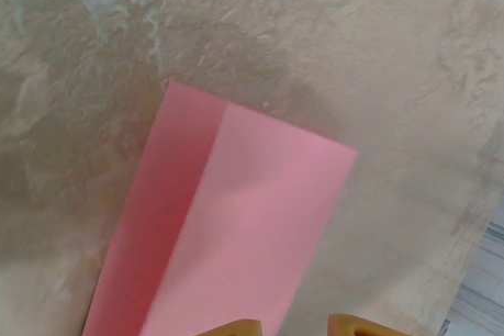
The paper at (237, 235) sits 3 centimetres from the gripper's fingertips.
